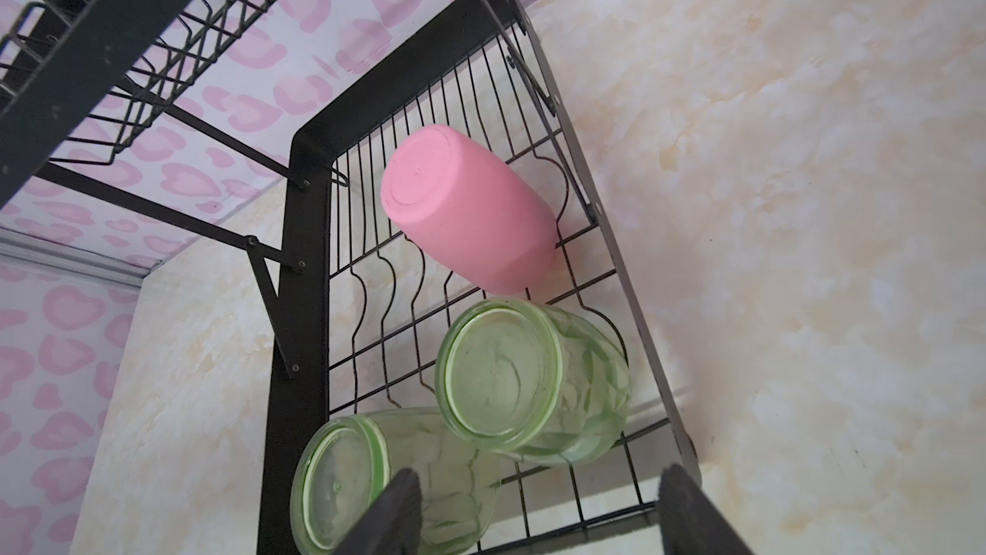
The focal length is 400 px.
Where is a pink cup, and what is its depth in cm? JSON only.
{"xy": [465, 207], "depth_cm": 21.4}
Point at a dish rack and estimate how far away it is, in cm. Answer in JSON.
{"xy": [363, 305], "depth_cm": 37.8}
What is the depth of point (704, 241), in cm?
26.2
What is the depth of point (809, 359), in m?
0.22
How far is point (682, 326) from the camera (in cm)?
25.1
